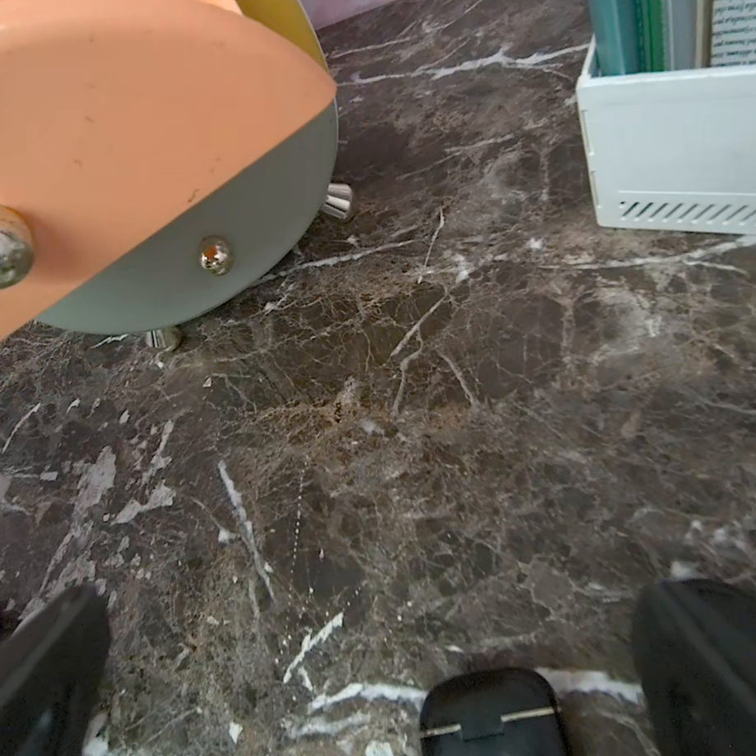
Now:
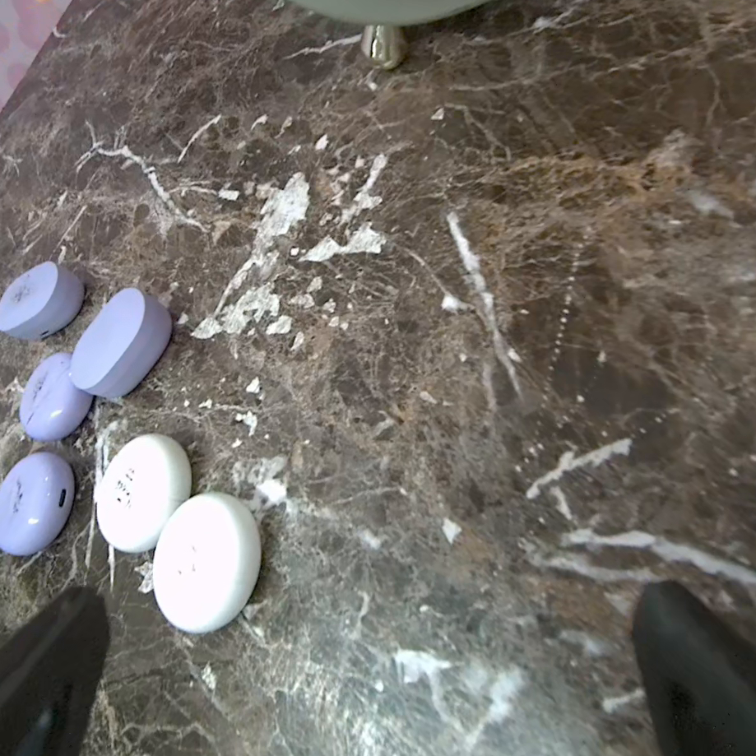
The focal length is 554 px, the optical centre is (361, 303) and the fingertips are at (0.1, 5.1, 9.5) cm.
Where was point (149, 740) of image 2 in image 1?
out of view
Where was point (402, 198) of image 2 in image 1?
[186, 455]
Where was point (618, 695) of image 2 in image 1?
out of view
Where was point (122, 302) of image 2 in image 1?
out of view
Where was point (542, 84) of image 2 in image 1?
[272, 352]
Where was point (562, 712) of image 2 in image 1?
out of view
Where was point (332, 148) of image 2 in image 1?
[132, 420]
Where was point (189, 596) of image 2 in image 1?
out of view
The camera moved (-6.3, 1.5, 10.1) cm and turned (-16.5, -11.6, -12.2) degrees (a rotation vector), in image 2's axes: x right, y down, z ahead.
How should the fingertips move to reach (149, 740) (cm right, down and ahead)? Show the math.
In image 1: out of view, so can't triangulate
Depth ~ 22.5 cm
Right of the camera ~ -8.7 cm
Down from the camera ~ 16.6 cm
Offset = (right, down, depth) - fingertips = (-8.7, 16.6, 22.5) - (0.1, 5.1, 9.5) = (-8.8, 11.5, 13.0) cm
Is that point where the fingertips would close? no
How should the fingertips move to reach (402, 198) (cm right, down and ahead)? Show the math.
In image 1: (186, 455)
Lens distortion: small
Without the rotation = (186, 455) rotated by (16.5, 11.6, 12.2) degrees = (297, 264)
Disparity in x = 297 - 402 = -105 px
Pixels from centre = 297 - 361 = -64 px
Depth = (focal length * move right - pixels from centre * move ahead) / disparity = (554 * (-6.3) - (-64) * 10.1) / (-105) = (-3490.2 - (-646.4)) / (-105) = -2843.8 / (-105) = 27.1 cm
Right of the camera ~ 2.0 cm
Down from the camera ~ -4.8 cm
Offset = (right, down, depth) - fingertips = (2.0, -4.8, 27.1) - (0.1, 5.1, 9.5) = (1.9, -9.9, 17.6) cm
Is that point where the fingertips would close? no
